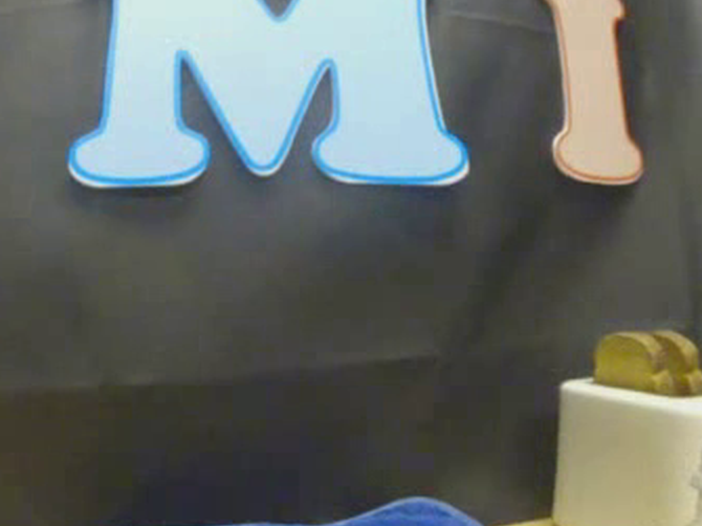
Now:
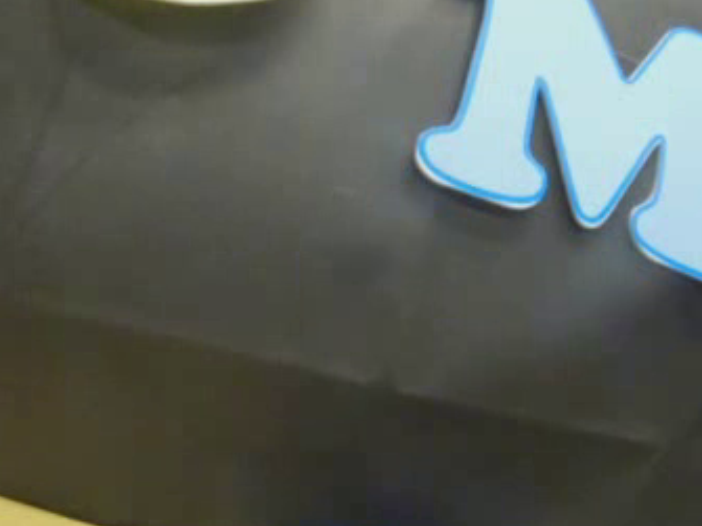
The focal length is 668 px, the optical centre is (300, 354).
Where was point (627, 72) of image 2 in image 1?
[279, 9]
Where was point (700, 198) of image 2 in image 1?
[391, 105]
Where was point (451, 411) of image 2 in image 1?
[186, 390]
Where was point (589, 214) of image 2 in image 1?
[264, 162]
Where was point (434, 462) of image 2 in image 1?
[189, 439]
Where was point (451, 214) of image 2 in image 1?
[124, 210]
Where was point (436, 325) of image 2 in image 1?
[141, 317]
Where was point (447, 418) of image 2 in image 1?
[184, 397]
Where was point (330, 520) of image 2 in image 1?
[127, 510]
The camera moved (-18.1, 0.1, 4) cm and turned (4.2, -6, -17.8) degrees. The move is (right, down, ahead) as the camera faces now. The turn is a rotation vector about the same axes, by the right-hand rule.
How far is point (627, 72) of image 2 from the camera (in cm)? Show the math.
In image 1: (279, 9)
Lens distortion: too large to triangulate
Estimated depth ≈ 57.8 cm
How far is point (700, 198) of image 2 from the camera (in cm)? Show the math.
In image 1: (391, 105)
Lens distortion: too large to triangulate
Estimated depth ≈ 58.5 cm
